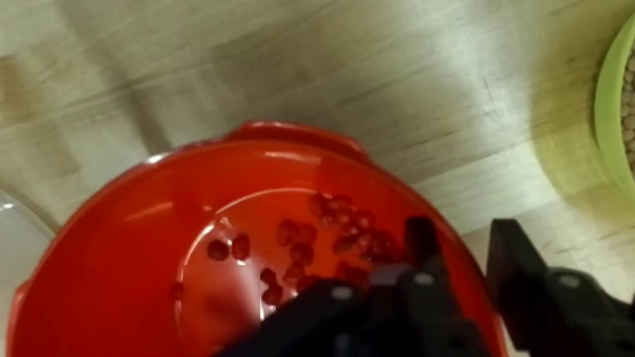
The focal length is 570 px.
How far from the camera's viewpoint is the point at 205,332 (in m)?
0.233

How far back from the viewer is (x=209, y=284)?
0.755 ft

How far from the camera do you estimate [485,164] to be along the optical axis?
0.225 metres

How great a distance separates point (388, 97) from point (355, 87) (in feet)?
0.044

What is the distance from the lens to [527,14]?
8.56 inches

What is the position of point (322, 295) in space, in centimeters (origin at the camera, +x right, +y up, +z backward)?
(0.1, -2.4, -11.8)

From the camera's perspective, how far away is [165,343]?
0.743 ft

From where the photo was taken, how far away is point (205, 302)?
231 mm

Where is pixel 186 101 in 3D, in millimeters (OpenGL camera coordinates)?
(-51, 30, -232)

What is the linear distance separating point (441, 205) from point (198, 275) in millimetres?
101

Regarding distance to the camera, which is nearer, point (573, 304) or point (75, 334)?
point (573, 304)

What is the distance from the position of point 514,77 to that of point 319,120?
78mm

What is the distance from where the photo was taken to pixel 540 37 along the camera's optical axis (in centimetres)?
21.8

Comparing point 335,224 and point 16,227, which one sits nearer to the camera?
point 335,224

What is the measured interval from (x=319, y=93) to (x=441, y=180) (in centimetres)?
6.0

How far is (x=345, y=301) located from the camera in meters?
0.115

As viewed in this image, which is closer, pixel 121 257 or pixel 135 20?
pixel 121 257

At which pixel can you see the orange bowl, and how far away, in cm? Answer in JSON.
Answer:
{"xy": [100, 292], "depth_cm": 20.2}
